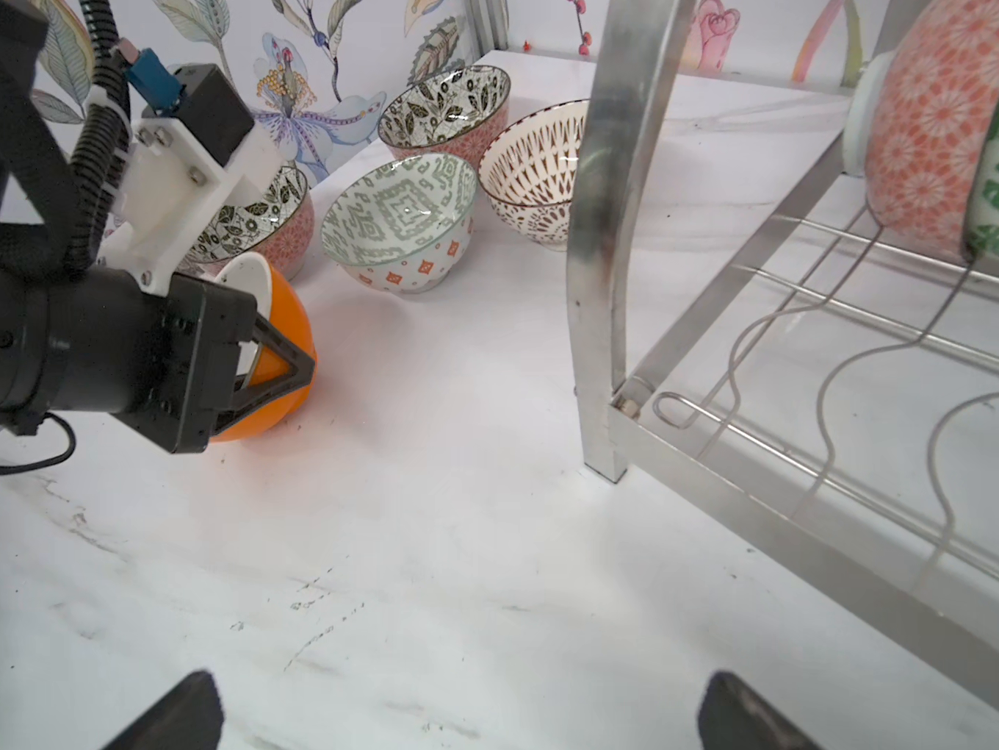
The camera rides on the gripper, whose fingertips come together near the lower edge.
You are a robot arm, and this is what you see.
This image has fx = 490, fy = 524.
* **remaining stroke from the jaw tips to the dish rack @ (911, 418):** 139 mm
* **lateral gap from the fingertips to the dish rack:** right by 214 mm
